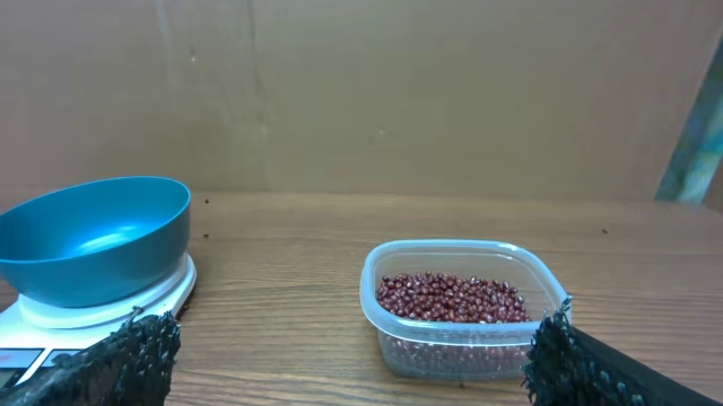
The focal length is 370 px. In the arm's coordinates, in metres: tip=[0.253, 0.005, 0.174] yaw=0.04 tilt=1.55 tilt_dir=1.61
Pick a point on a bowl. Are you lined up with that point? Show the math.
Bowl: at (433, 350)
Going straight down, the gripper lands: below the picture
Error right in the picture ≈ 0.053 m
Error up in the picture ≈ 0.119 m
Picture right, in the arm's axes = (cos(yaw), sin(yaw)) = (cos(0.04), sin(0.04)) = (0.999, 0.040)
Picture up, in the arm's axes = (-sin(yaw), cos(yaw)) = (-0.040, 0.999)
Move = error right × picture right + error up × picture up = 0.053 × (0.999, 0.040) + 0.119 × (-0.040, 0.999) = (0.048, 0.121) m
Goal = tip + move = (0.253, 0.005) + (0.048, 0.121) = (0.301, 0.126) m
Distance to move = √(0.048² + 0.121²) = 0.130 m
Lined up (within 0.02 m)? 0.130 ≥ 0.02, so no
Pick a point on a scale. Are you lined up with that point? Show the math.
Scale: at (46, 331)
Going straight down, the gripper lands: below the picture
Error right in the picture ≈ -0.265 m
Error up in the picture ≈ 0.157 m
Picture right, in the arm's axes = (cos(yaw), sin(yaw)) = (cos(0.04), sin(0.04)) = (0.999, 0.040)
Picture up, in the arm's axes = (-sin(yaw), cos(yaw)) = (-0.040, 0.999)
Move = error right × picture right + error up × picture up = -0.265 × (0.999, 0.040) + 0.157 × (-0.040, 0.999) = (-0.271, 0.146) m
Goal = tip + move = (0.253, 0.005) + (-0.271, 0.146) = (-0.018, 0.151) m
Distance to move = √((-0.271)² + 0.146²) = 0.308 m
Lined up (within 0.02 m)? 0.308 ≥ 0.02, so no
